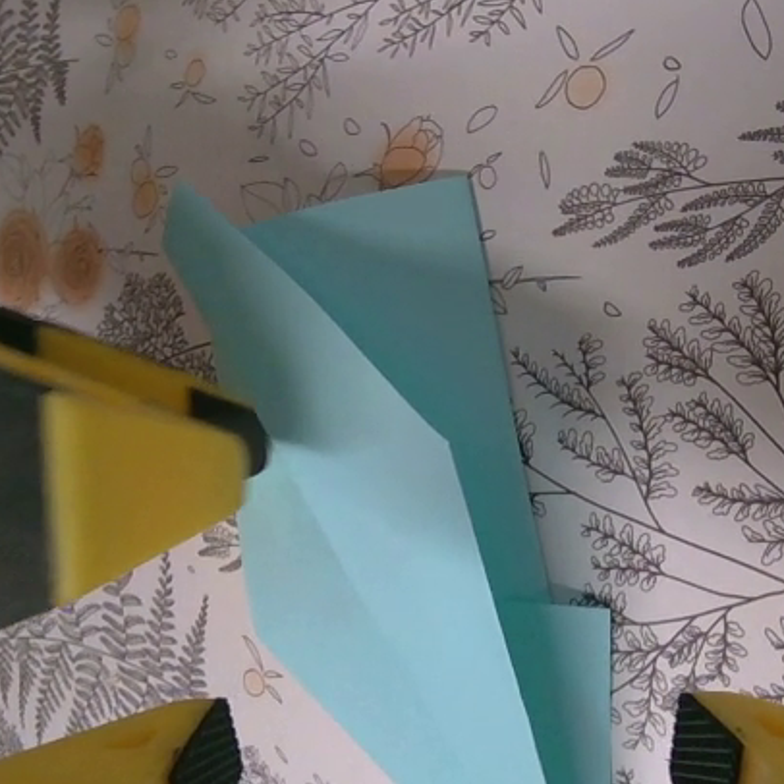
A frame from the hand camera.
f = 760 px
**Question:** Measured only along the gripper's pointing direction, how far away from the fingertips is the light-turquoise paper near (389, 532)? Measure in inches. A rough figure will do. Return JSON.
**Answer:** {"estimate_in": 3}

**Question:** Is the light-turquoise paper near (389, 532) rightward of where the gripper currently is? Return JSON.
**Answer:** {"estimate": false}

